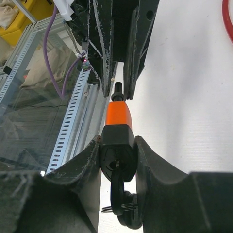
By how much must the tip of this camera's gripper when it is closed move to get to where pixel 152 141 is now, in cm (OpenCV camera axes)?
(6.5, 2.7, 20.2)

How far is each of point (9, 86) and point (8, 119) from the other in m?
0.155

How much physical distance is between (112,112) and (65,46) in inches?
35.96

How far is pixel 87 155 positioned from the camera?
102 mm

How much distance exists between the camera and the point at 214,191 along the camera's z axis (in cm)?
3.2

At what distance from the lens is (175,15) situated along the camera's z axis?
487 mm

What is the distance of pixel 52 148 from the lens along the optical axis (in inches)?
18.26

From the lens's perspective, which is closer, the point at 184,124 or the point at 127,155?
the point at 127,155

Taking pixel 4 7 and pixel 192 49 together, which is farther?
pixel 4 7

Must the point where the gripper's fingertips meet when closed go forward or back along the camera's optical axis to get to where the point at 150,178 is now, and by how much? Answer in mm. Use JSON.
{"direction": "back", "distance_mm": 77}

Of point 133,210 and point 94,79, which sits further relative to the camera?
point 94,79

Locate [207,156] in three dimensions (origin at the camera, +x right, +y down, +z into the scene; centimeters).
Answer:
(14.5, 6.4, 29.6)

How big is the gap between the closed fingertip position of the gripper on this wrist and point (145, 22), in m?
0.113

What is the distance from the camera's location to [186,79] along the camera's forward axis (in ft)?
1.251

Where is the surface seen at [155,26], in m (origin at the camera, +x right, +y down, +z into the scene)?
(0.103, -0.240, 0.502)

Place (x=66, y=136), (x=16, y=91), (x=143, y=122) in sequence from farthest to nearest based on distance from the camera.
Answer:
(x=16, y=91) → (x=66, y=136) → (x=143, y=122)

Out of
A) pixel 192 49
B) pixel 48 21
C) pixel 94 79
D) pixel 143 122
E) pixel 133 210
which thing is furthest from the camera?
pixel 48 21

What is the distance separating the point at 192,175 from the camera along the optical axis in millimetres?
36

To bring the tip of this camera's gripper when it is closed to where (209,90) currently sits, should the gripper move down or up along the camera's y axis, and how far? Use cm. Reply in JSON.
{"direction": "up", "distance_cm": 6.7}

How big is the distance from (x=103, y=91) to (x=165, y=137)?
0.207 m

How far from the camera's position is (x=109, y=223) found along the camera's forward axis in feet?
1.035

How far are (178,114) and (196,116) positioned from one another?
0.112 ft

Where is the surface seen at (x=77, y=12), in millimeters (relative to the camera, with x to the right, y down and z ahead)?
(-75, -202, 365)

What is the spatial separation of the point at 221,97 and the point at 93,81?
30.5cm

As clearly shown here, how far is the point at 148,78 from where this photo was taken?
16.82 inches

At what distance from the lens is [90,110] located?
1.521ft

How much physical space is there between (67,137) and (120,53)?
0.288 metres
